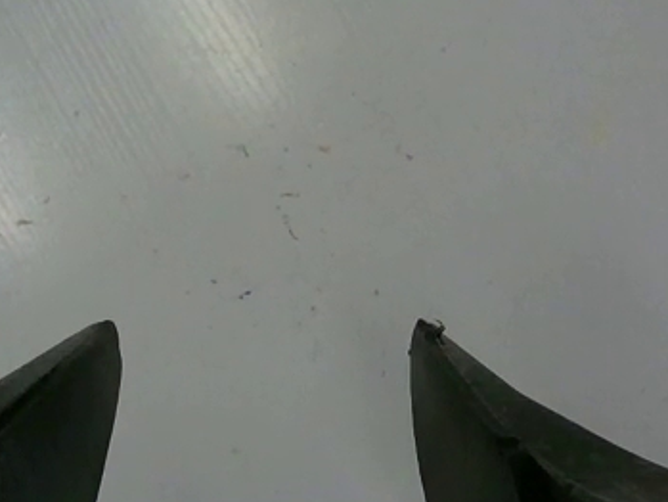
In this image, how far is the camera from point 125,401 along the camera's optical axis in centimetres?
35.3

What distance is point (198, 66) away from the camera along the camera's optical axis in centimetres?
35.4

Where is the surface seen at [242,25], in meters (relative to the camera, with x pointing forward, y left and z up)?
(0.357, 0.044, 0.107)

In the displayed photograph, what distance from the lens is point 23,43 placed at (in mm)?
343

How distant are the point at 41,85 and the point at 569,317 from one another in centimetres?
27.9

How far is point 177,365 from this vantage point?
14.00 inches

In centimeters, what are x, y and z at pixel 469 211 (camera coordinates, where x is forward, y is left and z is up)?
(37.3, -6.6, 1.9)

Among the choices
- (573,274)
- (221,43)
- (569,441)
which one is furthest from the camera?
(573,274)

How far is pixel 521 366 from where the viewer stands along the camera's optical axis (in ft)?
1.240

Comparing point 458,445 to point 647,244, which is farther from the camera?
point 647,244

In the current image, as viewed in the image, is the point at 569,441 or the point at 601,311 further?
the point at 601,311

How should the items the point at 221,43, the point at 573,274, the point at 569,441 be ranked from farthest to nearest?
the point at 573,274
the point at 221,43
the point at 569,441

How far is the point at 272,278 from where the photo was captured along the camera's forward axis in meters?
0.361

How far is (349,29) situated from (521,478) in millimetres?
313

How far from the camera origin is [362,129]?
36.5 centimetres

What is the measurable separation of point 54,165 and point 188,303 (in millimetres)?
90

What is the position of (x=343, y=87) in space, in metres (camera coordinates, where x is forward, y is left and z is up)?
(0.364, -0.004, 0.079)

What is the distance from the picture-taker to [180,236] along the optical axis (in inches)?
13.96

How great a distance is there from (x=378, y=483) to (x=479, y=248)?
0.125 metres

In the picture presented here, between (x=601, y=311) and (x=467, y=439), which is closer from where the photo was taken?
(x=467, y=439)

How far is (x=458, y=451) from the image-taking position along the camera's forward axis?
0.354ft

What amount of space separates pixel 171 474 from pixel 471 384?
278mm

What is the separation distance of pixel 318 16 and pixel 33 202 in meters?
0.162
